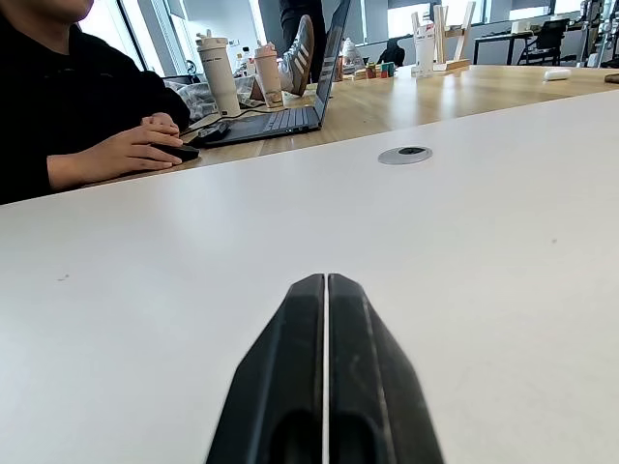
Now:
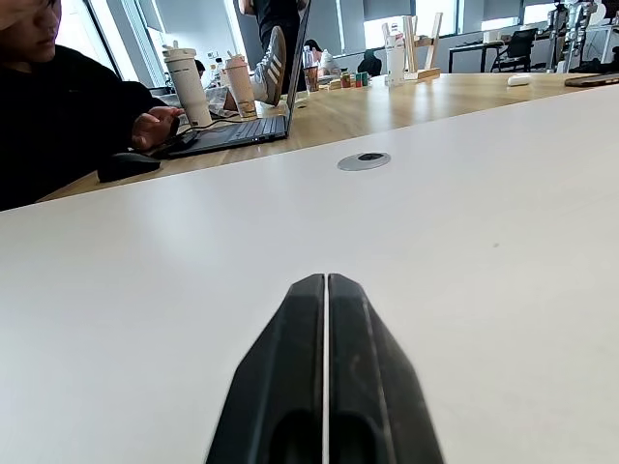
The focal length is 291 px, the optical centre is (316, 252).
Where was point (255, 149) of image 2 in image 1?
[289, 140]
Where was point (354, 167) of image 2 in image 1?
[395, 161]
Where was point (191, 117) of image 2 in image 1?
[221, 106]
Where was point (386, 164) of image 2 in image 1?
[428, 159]
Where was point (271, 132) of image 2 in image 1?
[304, 124]
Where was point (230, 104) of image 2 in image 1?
[257, 94]
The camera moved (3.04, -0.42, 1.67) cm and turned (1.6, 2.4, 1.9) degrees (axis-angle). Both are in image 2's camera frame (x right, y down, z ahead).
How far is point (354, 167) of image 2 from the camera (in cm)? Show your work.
Match in image 1: (395, 161)
Lens distortion: small
Corrected for the turn = (395, 161) rotated by (-1.6, -2.4, -1.9) degrees = (379, 168)
Parallax in x = 379 − 354 = 25 px
Pixels from centre = 379 − 316 = 63 px
Depth = (focal length × move right − pixels from centre × move ahead) / parallax = (291 × 3.04 − 63 × 1.67) / 25 = (884.64 − 105.21) / 25 = 779.43 / 25 = 31.2 cm
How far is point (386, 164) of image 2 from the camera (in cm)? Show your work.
Match in image 1: (428, 159)
Lens distortion: small
Corrected for the turn = (428, 159) rotated by (-1.6, -2.4, -1.9) degrees = (410, 166)
Parallax in x = 410 − 386 = 24 px
Pixels from centre = 410 − 316 = 94 px
Depth = (focal length × move right − pixels from centre × move ahead) / parallax = (291 × 3.04 − 94 × 1.67) / 24 = (884.64 − 156.98) / 24 = 727.66 / 24 = 30.3 cm
